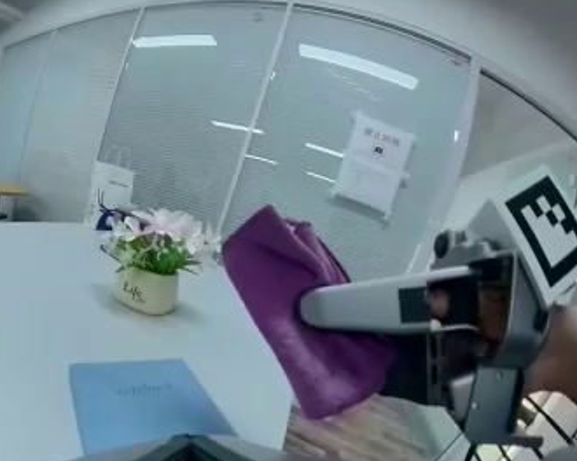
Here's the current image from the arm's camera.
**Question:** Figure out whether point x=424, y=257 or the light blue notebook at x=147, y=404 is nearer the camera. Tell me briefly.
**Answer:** The nearer one is the light blue notebook at x=147, y=404.

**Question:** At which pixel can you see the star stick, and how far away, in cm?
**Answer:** The camera can't see the star stick from here.

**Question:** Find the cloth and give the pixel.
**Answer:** x=280, y=273

